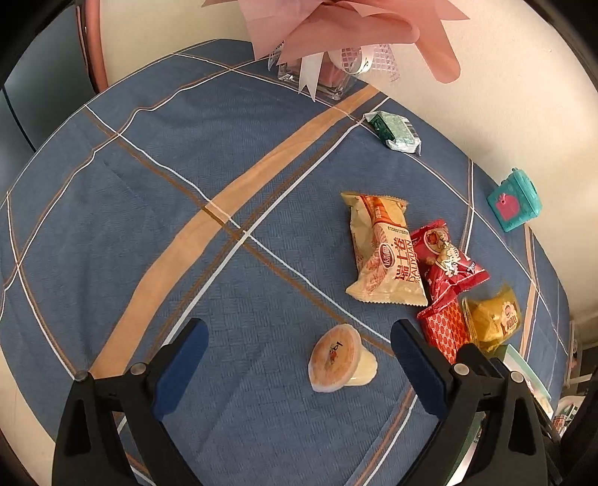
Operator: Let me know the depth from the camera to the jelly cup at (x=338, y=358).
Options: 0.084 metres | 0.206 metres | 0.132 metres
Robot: 0.132 metres
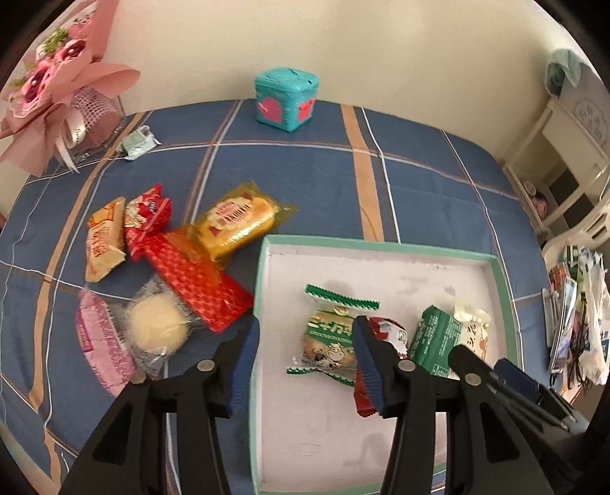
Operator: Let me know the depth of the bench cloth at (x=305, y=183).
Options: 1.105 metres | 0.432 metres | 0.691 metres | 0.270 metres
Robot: 0.270 metres
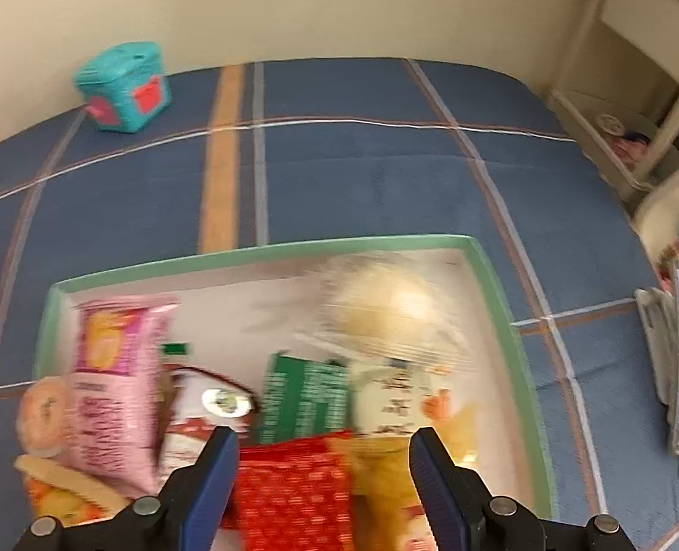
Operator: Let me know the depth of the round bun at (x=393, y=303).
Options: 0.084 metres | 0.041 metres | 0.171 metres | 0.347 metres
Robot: 0.171 metres
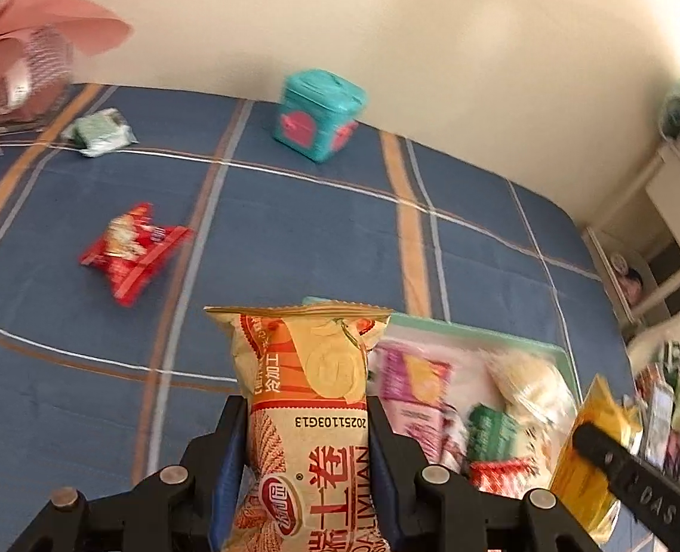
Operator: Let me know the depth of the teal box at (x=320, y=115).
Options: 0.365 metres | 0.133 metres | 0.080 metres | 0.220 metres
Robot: 0.365 metres
